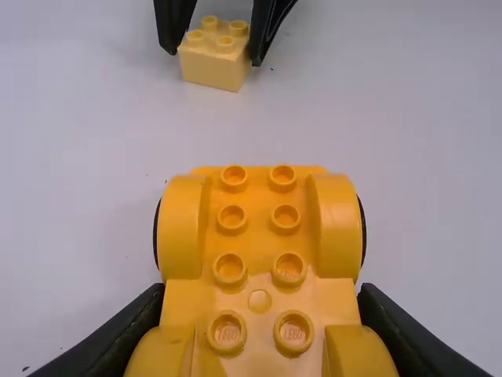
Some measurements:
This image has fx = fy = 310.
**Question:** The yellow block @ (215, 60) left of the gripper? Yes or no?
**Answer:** yes

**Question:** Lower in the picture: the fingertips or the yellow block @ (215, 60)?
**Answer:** the fingertips

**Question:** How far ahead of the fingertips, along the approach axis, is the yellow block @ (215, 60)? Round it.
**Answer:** 0.09 m

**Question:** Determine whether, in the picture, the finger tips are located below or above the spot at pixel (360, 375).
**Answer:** above

